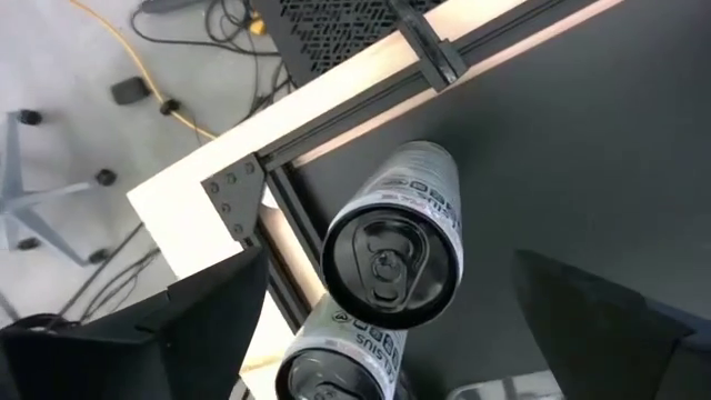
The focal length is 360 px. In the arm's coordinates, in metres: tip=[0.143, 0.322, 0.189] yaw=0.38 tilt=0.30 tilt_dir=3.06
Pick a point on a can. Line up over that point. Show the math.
Can: at (391, 253)
Where the gripper would land: (406, 237)
Gap right in the image ≈ -0.006 m
Gap up in the image ≈ -0.006 m
Image right, in the arm's axes = (cos(yaw), sin(yaw)) = (cos(0.38), sin(0.38)) = (0.929, 0.371)
Image up, in the arm's axes = (-sin(yaw), cos(yaw)) = (-0.371, 0.929)
Move = gap right × image right + gap up × image up = -0.006 × (0.929, 0.371) + (-0.006) × (-0.371, 0.929) = (-0.003, -0.008) m
Goal = tip + move = (0.143, 0.322) + (-0.003, -0.008) = (0.140, 0.314) m
Length of the move = √((-0.003)² + (-0.008)²) = 0.009 m
Lined up already (within 0.02 m)? 0.009 < 0.02, so yes
